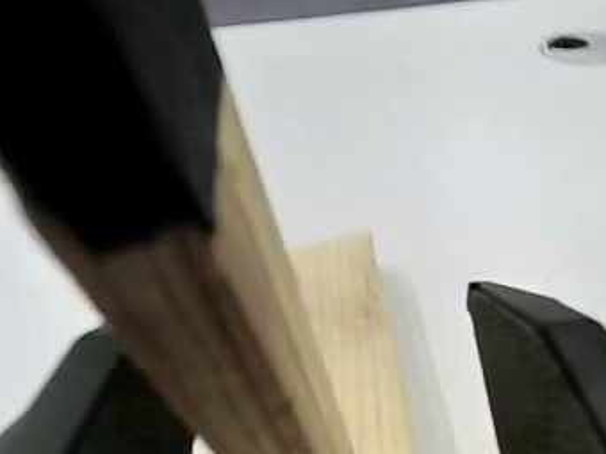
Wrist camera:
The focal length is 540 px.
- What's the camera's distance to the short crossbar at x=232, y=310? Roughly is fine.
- around 5 cm
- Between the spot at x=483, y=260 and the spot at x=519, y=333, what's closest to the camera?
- the spot at x=519, y=333
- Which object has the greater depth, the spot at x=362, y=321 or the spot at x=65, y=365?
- the spot at x=362, y=321
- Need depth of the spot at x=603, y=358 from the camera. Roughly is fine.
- around 6 cm
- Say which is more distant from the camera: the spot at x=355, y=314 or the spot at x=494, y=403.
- the spot at x=355, y=314
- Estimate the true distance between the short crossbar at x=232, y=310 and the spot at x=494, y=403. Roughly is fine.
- around 6 cm
